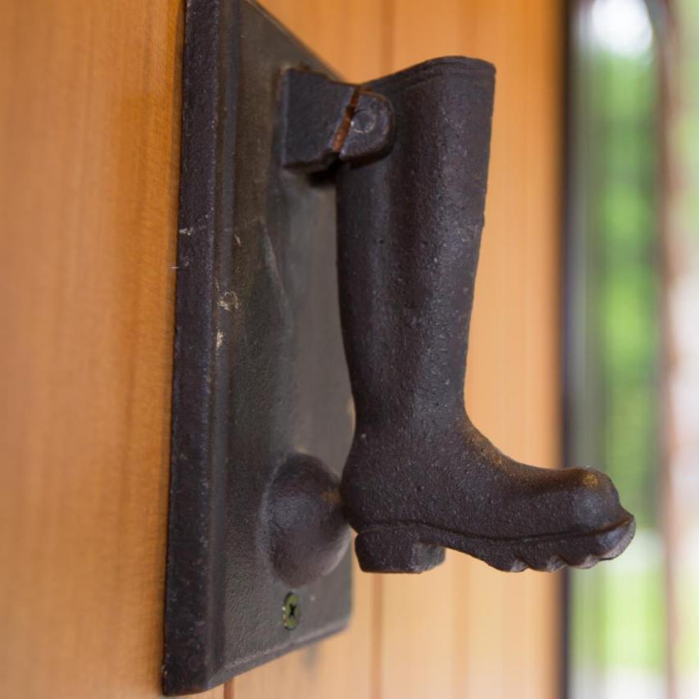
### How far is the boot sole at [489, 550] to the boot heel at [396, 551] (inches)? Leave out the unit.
0.9

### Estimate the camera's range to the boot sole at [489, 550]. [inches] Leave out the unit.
11.7

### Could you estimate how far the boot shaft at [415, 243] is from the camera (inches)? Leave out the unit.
12.3

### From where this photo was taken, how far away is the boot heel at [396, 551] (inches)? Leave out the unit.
12.2

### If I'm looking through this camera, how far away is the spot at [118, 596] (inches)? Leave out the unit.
10.9

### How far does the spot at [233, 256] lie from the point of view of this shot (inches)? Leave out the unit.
11.9

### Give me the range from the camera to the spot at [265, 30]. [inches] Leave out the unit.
12.5

